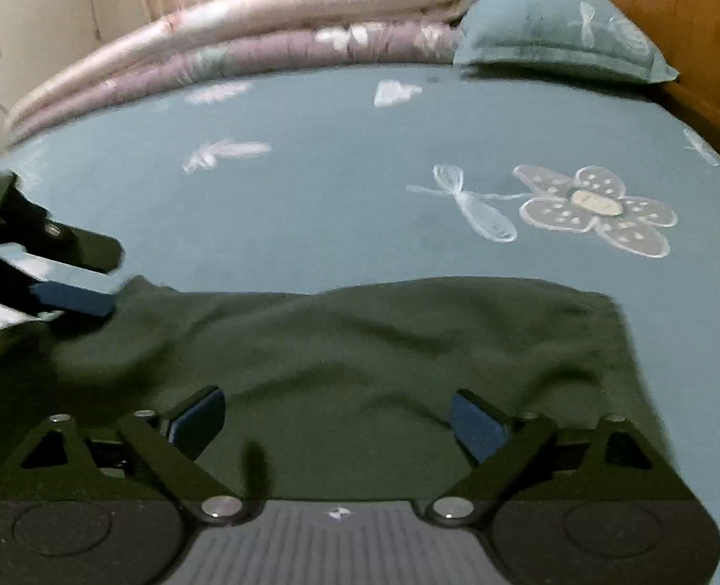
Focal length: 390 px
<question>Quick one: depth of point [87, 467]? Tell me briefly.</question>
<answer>Close to 5.7 cm.</answer>
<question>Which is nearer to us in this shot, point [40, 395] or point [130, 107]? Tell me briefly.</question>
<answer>Point [40, 395] is the nearer one.</answer>
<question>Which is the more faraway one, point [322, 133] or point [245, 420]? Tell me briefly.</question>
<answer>The farther one is point [322, 133].</answer>
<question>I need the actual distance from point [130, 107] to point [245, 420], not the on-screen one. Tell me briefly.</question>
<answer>It comes to 96.0 cm.</answer>
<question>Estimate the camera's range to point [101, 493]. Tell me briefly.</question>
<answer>5.0 cm.</answer>
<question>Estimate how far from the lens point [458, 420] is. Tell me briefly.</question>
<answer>About 12.7 cm.</answer>
